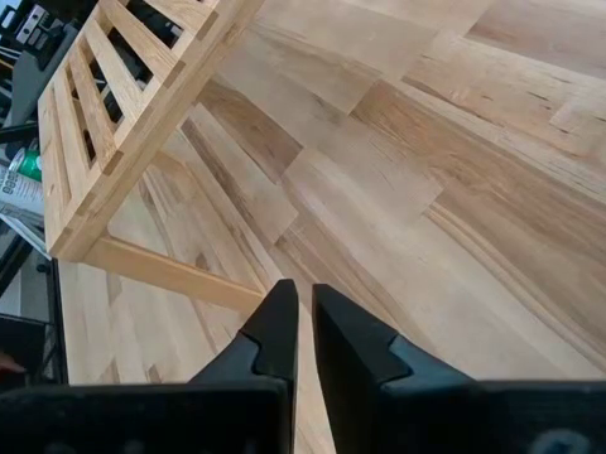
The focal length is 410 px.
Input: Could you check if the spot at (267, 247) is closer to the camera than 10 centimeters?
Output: No
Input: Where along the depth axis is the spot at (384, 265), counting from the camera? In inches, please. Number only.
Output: 11.0
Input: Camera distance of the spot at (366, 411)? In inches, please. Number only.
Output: 2.6
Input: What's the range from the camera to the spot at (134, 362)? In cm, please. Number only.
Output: 41.8
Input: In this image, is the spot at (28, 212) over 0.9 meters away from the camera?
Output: No
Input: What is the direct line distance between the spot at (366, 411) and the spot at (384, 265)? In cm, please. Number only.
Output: 21.9
